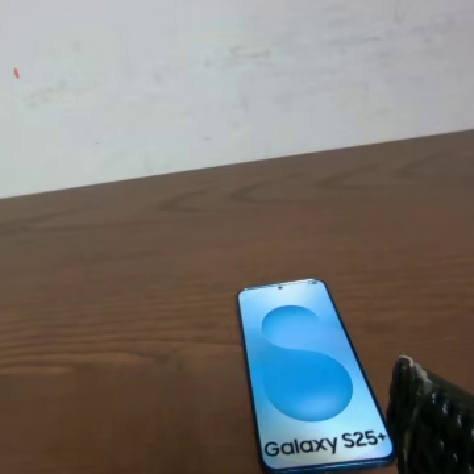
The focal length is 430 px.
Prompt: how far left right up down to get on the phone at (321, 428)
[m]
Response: 0.076 right, then 0.135 down

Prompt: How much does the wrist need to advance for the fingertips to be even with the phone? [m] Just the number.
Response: 0.102

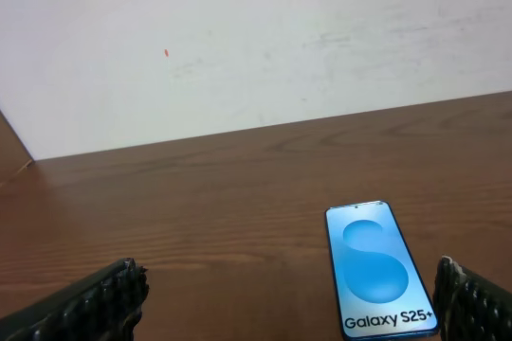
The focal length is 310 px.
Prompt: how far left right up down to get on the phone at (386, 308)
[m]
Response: 0.076 right, then 0.135 down

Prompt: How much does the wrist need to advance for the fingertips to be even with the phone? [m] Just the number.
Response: 0.102

